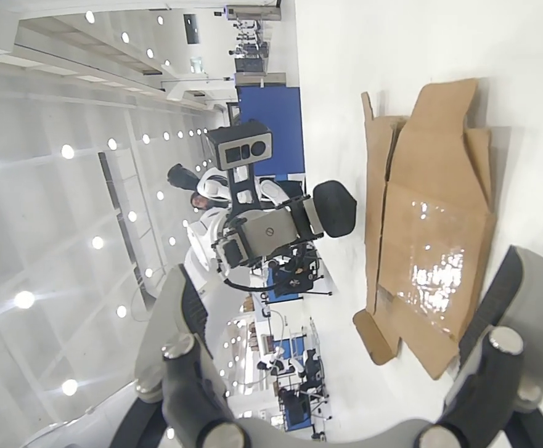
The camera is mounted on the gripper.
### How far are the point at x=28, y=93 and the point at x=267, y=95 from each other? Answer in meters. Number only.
3.73

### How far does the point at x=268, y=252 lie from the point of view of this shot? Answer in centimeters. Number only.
31

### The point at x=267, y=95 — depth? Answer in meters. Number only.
1.46

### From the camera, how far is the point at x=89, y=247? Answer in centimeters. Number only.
461

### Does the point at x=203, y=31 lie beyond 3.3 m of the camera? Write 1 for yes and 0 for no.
1

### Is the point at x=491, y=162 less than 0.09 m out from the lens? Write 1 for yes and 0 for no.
0

